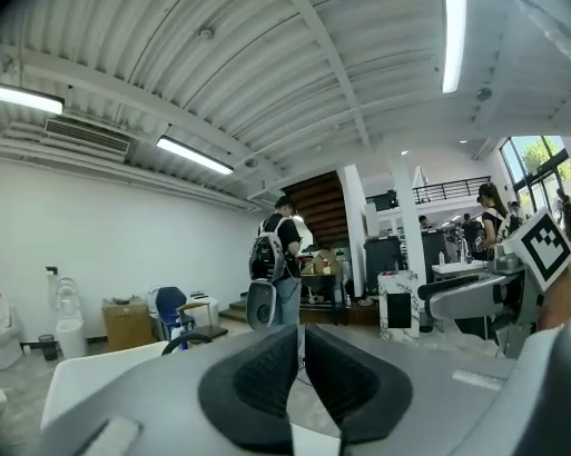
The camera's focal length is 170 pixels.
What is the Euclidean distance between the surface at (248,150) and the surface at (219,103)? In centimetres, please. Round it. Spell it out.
eighty-eight centimetres
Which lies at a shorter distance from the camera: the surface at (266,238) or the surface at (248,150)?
the surface at (266,238)
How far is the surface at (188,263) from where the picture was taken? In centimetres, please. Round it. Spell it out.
two hundred eighty-seven centimetres
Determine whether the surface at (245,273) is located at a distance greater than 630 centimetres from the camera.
no
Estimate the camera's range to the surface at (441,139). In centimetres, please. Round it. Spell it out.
one hundred seventy-four centimetres
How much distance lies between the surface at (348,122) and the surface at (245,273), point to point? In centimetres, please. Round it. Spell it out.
three hundred sixty-one centimetres
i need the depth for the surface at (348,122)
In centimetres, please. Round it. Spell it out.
two hundred one centimetres
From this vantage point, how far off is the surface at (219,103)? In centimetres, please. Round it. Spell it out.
one hundred sixty-five centimetres
